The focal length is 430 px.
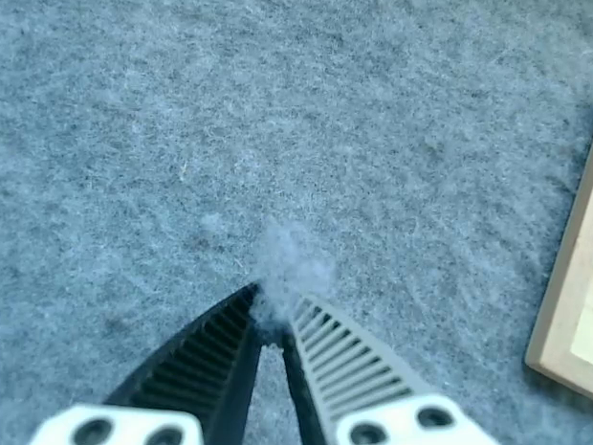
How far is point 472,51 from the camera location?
0.18 metres

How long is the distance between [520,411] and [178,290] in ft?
0.40

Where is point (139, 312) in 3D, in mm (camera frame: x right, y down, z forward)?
(-50, 29, 139)

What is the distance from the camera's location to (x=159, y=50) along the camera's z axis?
162 mm

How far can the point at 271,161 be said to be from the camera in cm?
15.7

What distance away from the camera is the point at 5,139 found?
0.15 m

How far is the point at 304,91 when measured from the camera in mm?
166

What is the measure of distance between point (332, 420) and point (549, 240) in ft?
0.42

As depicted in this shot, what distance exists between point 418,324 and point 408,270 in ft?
0.06

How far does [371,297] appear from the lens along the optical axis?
15.0 cm

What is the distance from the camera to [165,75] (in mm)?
160

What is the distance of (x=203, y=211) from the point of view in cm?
14.9

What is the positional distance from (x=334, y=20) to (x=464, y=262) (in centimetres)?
10.8

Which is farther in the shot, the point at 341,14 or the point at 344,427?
the point at 341,14

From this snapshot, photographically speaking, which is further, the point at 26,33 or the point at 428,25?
the point at 428,25

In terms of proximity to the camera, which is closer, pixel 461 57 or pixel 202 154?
pixel 202 154

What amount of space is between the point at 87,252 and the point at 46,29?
0.280 feet

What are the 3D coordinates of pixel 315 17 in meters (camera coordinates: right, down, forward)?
(0.008, -0.083, 0.175)

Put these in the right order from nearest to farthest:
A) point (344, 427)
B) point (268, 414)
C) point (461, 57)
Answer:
point (344, 427), point (268, 414), point (461, 57)

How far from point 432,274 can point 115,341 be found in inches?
4.28

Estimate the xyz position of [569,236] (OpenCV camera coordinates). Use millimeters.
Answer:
(101, 5, 159)

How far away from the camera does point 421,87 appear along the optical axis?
0.567 ft

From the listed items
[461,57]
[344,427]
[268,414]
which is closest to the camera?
[344,427]
